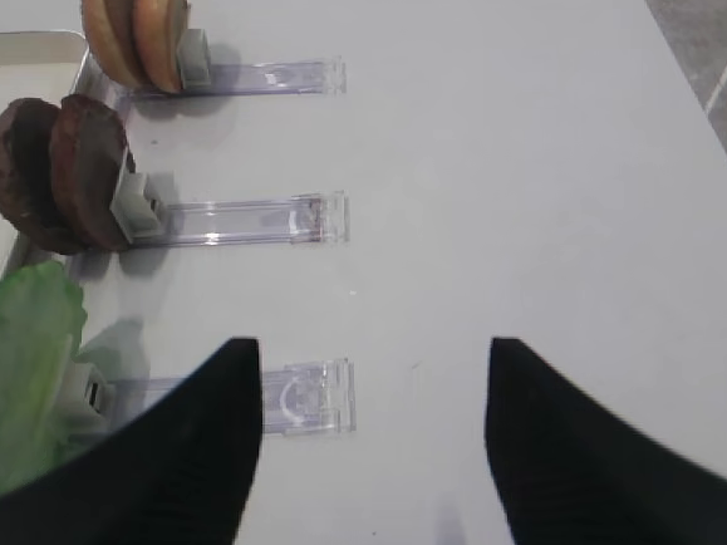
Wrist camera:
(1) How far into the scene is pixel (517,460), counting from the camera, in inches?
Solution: 4 inches.
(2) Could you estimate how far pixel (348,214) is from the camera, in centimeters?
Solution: 39 centimeters.
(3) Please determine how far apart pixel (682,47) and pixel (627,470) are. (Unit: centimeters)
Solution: 195 centimeters.
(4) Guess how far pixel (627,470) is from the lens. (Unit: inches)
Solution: 3 inches.
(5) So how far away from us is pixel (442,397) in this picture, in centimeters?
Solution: 32 centimeters.
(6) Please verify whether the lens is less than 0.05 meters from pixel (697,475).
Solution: Nope.
